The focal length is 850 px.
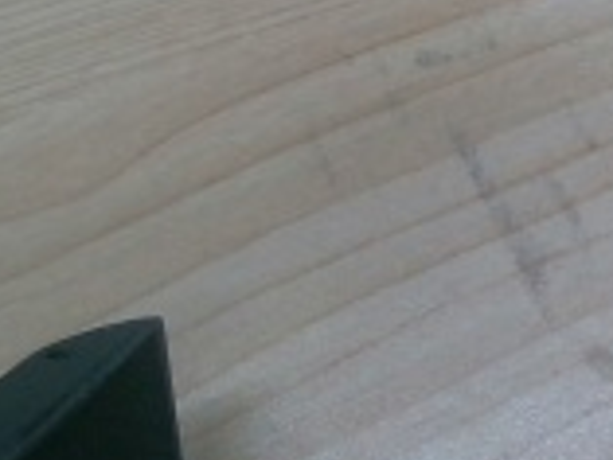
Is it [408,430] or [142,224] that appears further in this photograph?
[142,224]

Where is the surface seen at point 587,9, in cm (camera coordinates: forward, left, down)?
(13.5, -4.6, -3.6)

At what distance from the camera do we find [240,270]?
0.124m

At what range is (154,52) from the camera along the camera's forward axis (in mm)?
147

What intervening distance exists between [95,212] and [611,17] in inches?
3.35

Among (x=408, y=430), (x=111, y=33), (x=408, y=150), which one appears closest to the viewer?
(x=408, y=430)

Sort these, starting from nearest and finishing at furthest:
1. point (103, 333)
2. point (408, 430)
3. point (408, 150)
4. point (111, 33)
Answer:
1. point (103, 333)
2. point (408, 430)
3. point (408, 150)
4. point (111, 33)

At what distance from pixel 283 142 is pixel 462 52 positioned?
32 millimetres

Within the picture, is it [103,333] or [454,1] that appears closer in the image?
[103,333]

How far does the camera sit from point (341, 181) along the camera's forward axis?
0.128m

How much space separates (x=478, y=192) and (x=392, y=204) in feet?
0.041

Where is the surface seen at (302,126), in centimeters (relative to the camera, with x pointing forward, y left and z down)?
(13.4, 0.0, -1.6)

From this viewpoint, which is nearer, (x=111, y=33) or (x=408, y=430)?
(x=408, y=430)

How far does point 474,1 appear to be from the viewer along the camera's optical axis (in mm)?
140

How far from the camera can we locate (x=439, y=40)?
0.450 ft

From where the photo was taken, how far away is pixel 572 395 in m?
0.106

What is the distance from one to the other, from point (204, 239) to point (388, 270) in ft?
0.089

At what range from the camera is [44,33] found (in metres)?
0.152

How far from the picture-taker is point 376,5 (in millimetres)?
143

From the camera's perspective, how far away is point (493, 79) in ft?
0.432

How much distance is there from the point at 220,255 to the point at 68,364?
0.153ft

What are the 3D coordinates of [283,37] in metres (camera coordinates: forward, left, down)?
(0.143, 0.003, -0.031)

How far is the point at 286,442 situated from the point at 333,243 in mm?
29
